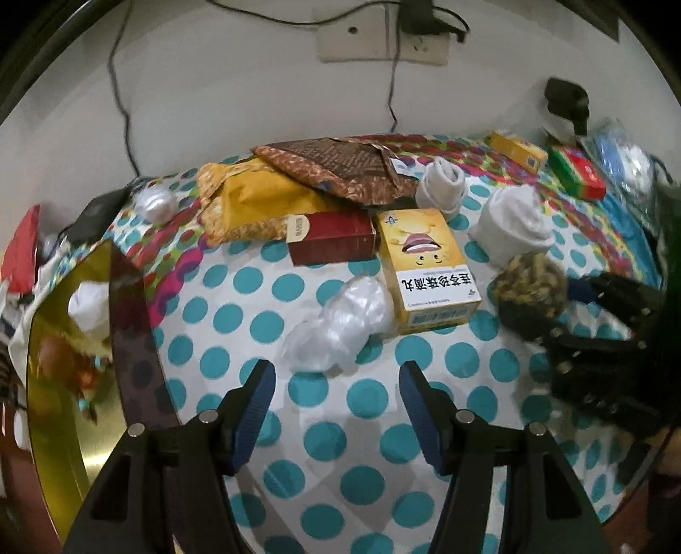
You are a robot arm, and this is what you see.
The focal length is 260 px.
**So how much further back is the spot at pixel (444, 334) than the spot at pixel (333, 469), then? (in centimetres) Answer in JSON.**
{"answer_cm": 3.9}

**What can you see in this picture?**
A polka-dotted cloth is spread in front of a white wall, with boxes, snack-style packets and bundled white items on it, and a shiny gold container stands to the left.

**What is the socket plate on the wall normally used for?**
It is used for plugging in electrical devices to give them power.

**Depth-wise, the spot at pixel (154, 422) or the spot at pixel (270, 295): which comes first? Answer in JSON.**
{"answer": "spot at pixel (154, 422)"}

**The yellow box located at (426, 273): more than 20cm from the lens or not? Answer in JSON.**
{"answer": false}

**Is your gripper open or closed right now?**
Your gripper is open.

